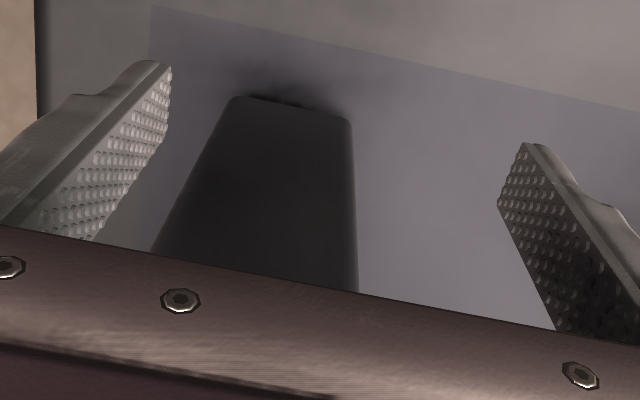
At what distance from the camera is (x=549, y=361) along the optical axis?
7.4 cm

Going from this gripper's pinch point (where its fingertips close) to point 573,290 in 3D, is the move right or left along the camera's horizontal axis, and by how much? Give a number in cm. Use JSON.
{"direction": "right", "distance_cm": 5.2}

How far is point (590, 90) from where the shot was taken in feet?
1.002

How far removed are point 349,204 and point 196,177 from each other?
0.060 metres

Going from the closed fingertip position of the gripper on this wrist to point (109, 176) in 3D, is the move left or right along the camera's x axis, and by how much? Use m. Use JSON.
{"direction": "left", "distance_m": 0.055}

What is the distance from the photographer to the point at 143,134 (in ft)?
0.508

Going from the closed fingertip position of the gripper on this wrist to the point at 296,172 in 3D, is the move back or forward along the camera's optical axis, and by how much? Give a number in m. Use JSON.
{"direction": "forward", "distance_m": 0.057}

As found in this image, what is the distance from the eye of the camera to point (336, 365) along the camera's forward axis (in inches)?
2.56

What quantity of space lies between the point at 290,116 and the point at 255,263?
5.14 inches

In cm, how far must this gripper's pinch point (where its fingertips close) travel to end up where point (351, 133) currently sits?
11.7

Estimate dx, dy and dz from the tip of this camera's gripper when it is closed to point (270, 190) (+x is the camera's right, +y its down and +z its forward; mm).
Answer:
(-26, 16, 39)

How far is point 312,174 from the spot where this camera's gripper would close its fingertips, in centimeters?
6.0

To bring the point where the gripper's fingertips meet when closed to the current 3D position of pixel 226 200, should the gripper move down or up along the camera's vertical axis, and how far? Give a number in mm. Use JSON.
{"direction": "down", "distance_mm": 20}

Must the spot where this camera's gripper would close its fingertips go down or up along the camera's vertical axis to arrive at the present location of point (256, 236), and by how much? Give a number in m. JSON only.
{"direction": "down", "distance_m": 0.032}

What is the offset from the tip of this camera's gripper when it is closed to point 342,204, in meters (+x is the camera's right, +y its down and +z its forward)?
(0.002, 0.021, 0.041)

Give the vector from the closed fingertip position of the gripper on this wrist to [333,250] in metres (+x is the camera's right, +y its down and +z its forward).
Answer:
(-0.003, 0.037, 0.011)

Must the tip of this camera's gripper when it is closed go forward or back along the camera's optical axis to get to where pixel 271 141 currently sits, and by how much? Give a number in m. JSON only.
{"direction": "forward", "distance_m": 0.079}

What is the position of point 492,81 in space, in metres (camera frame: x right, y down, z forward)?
(0.091, -0.063, 0.305)

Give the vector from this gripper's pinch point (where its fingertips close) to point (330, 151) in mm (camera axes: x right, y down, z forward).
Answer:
(-2, -3, 83)

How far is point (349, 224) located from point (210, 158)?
2.57 inches
